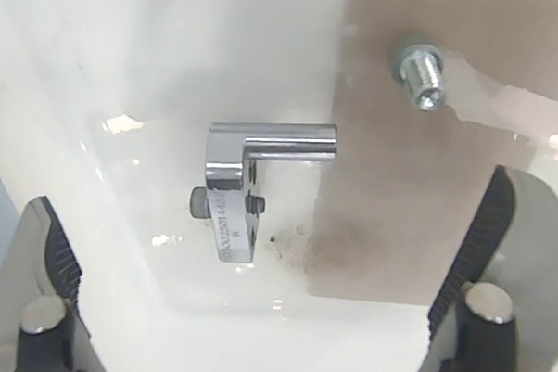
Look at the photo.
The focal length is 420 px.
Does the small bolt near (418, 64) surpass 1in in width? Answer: no
